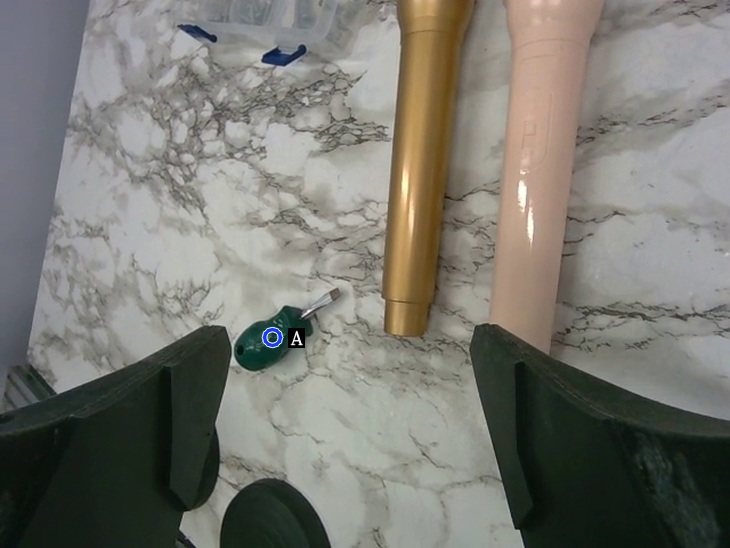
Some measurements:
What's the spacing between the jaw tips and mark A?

About 18.2 centimetres

